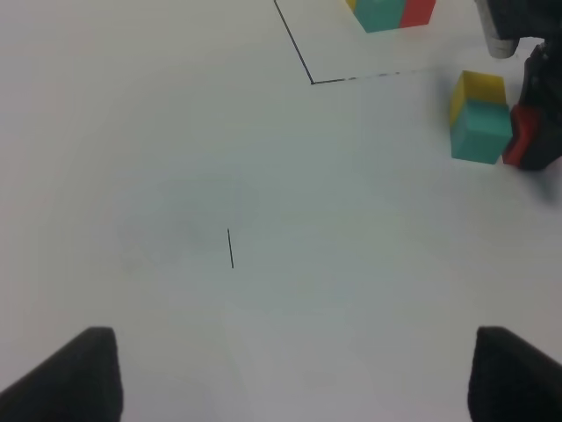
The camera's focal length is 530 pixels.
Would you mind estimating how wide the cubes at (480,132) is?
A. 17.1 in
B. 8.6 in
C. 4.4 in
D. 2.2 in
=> D
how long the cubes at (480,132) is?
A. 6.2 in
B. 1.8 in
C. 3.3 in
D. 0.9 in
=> C
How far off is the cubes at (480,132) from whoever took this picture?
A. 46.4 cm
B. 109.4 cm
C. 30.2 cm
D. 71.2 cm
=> A
